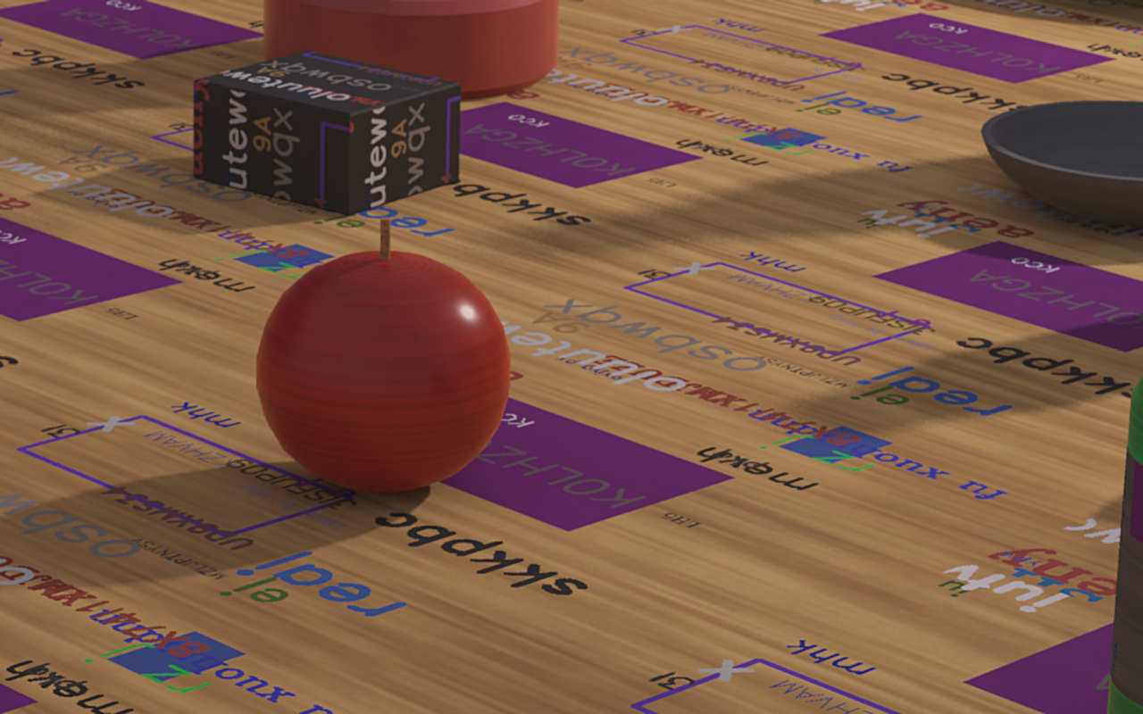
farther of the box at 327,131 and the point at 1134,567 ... box at 327,131
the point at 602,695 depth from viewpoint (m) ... 0.845
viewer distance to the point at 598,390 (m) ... 1.043
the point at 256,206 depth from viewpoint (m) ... 1.203
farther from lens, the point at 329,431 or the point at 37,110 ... point at 37,110
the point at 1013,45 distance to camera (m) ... 1.435
